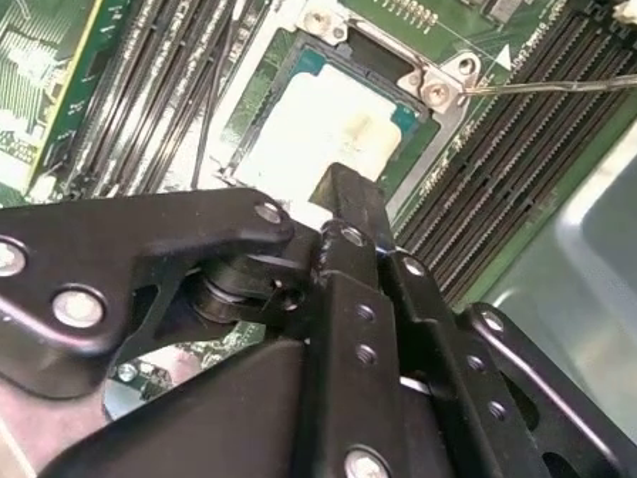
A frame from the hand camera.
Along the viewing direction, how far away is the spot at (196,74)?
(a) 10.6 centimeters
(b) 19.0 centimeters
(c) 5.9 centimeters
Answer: b
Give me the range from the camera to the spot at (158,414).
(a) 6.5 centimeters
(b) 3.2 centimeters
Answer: a
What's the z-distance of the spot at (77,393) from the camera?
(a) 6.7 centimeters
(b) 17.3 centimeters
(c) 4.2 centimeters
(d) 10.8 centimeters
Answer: a
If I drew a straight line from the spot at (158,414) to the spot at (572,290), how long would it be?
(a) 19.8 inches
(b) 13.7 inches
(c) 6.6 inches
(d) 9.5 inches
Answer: c
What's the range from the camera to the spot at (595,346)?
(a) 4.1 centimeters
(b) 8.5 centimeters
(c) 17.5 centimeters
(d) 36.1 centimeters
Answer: c
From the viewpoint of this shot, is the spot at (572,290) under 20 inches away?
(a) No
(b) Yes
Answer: b
